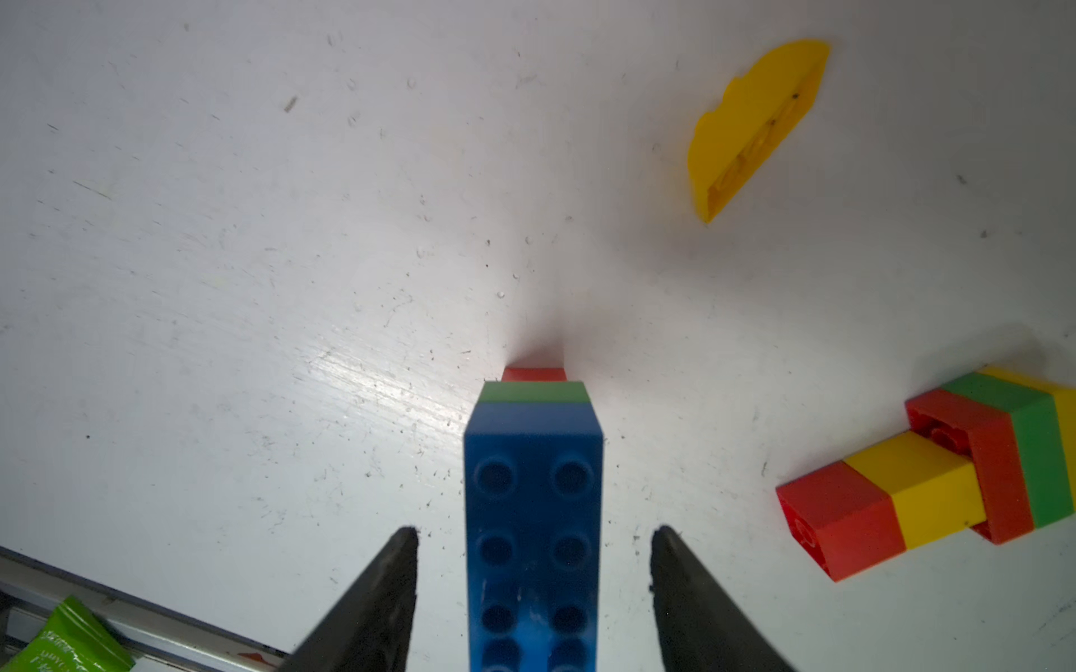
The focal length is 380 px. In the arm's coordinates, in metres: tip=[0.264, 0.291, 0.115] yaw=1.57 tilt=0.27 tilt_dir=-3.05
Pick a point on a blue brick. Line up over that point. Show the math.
Blue brick: at (534, 454)
Where the gripper would land: (537, 547)
Error right in the picture ≈ 0.000 m
Error up in the picture ≈ 0.027 m
Picture right, in the arm's axes = (cos(yaw), sin(yaw)) = (cos(1.57), sin(1.57)) = (0.001, 1.000)
Picture up, in the arm's axes = (-sin(yaw), cos(yaw)) = (-1.000, 0.001)
Move = error right × picture right + error up × picture up = 0.000 × (0.001, 1.000) + 0.027 × (-1.000, 0.001) = (-0.027, 0.000) m
Goal = tip + move = (0.264, 0.291) + (-0.027, 0.000) = (0.237, 0.291) m
Length of the move = √((-0.027)² + 0.000²) = 0.027 m
Lined up already (within 0.02 m)? 0.027 ≥ 0.02, so no
